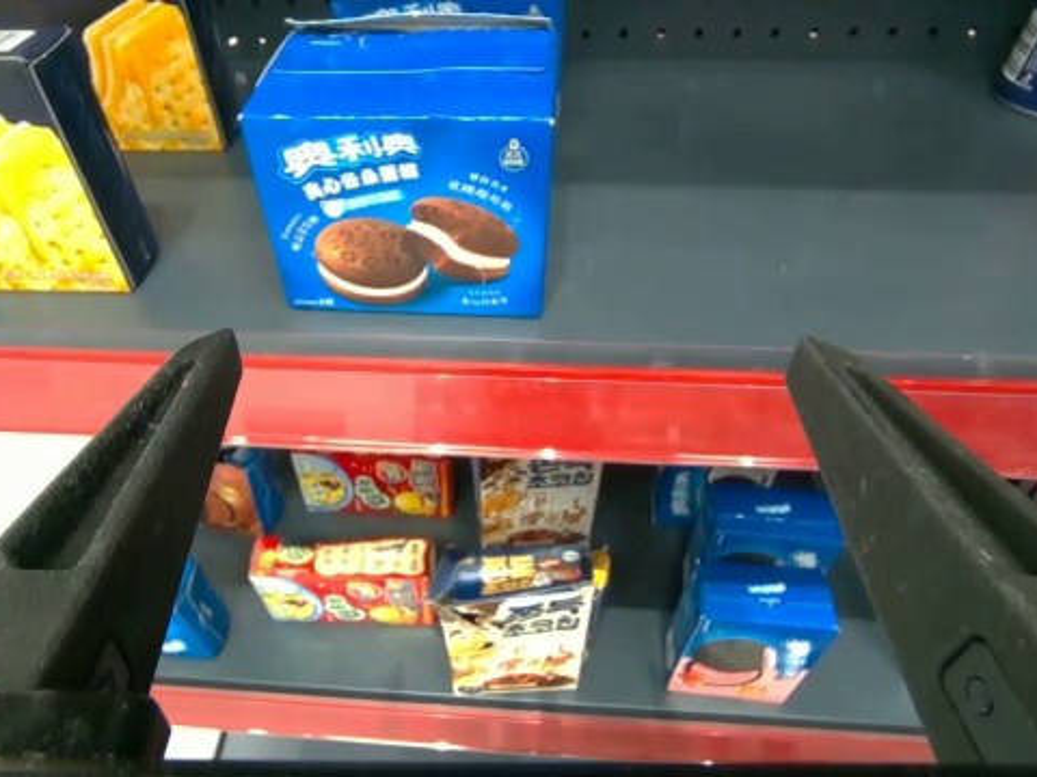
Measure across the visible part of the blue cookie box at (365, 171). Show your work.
Real span ≈ 9.8 cm
Endpoints: (253, 171), (551, 171)
Apparent span = 551 − 253 = 298 px
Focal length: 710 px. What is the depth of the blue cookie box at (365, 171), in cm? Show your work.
Distance = focal length × real span ÷ apparent span = 710 × 9.8 ÷ 298 = 23.3 cm
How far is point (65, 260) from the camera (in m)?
0.281
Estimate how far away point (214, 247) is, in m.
0.307
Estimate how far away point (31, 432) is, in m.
0.283
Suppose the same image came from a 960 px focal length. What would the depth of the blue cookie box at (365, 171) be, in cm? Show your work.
Distance = focal length × real span ÷ apparent span = 960 × 9.8 ÷ 298 = 31.6 cm
